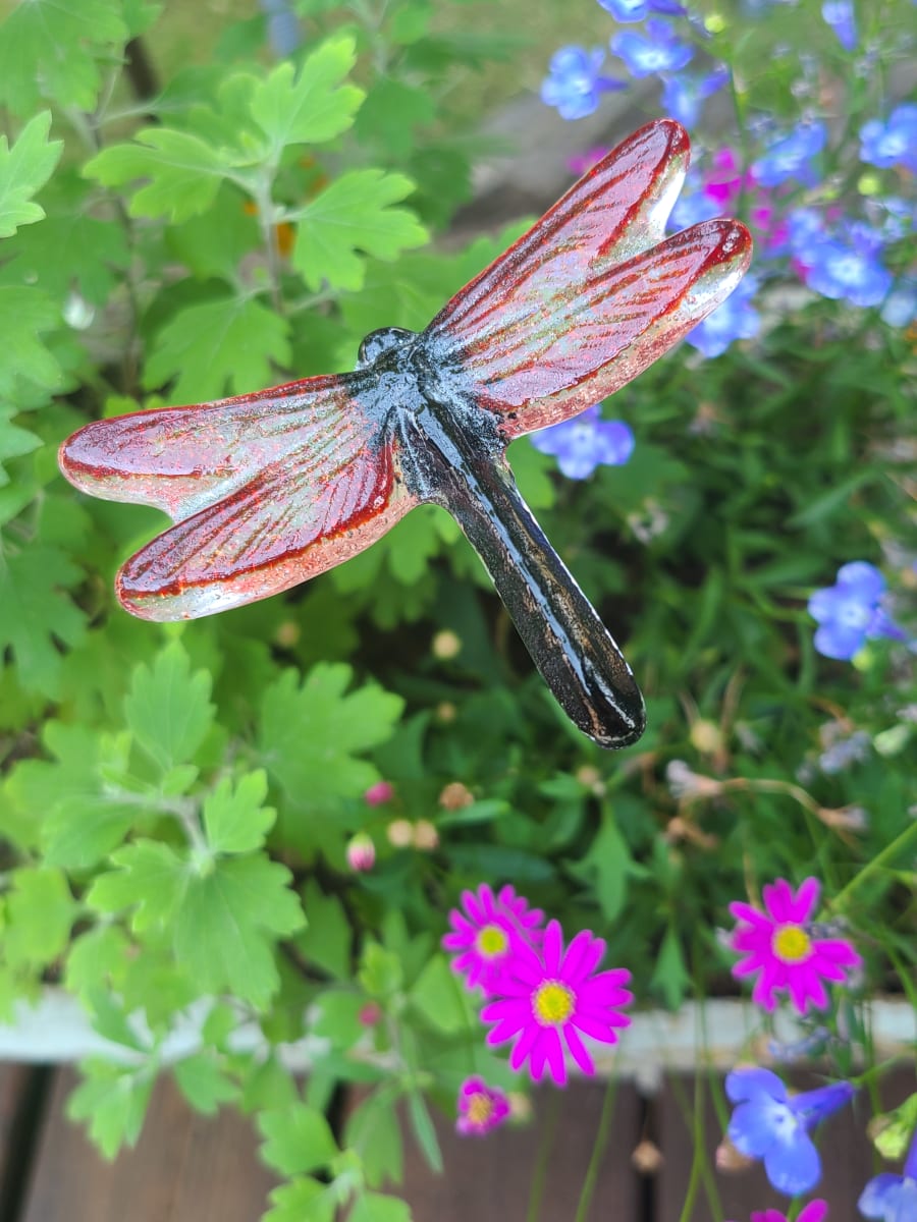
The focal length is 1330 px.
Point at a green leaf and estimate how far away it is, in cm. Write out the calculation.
Position in the image: (236, 927)
Opposite edges: (218, 991), (255, 855)
Size in the image = sqrt((255 - 218)^2 + (991 - 855)^2) = 141 px
Actual size: about 3.3 cm
Depth = focal length * actual size / size in the image = 1330 * 3.3 / 141 = 31.1 cm
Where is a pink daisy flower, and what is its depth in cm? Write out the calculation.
Position in the image: (556, 1003)
Opposite edges: (514, 1068), (599, 937)
Size in the image = sqrt((599 - 514)^2 + (1068 - 937)^2) = 156 px
Actual size: about 3.4 cm
Depth = focal length * actual size / size in the image = 1330 * 3.4 / 156 = 29.0 cm
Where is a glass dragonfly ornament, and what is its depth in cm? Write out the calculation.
Position in the image: (436, 428)
Opposite edges: (123, 604), (750, 246)
Size in the image = sqrt((750 - 123)^2 + (604 - 246)^2) = 722 px
Actual size: about 13.0 cm
Depth = focal length * actual size / size in the image = 1330 * 13.0 / 722 = 23.9 cm
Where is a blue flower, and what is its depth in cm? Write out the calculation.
Position in the image: (780, 1125)
Opposite edges: (750, 1069), (814, 1185)
Size in the image = sqrt((814 - 750)^2 + (1185 - 1069)^2) = 132 px
Actual size: about 2.9 cm
Depth = focal length * actual size / size in the image = 1330 * 2.9 / 132 = 29.2 cm
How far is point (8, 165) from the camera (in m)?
0.285
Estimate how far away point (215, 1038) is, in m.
0.356
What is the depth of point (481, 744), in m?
0.415
